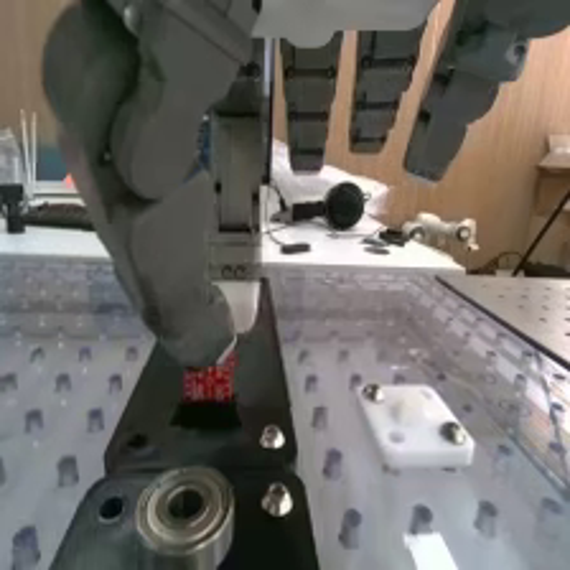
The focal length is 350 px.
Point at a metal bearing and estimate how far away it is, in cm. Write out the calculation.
Pixel: (184, 512)
Endpoints: (136, 519), (232, 519)
Size in the image = 232 - 136 = 96 px
True size ≈ 2.3 cm
Distance from the camera = focal length * true size / size in the image = 350 * 2.3 / 96 = 8.4 cm
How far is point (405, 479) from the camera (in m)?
0.13
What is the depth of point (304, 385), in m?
0.18
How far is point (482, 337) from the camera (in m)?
0.25
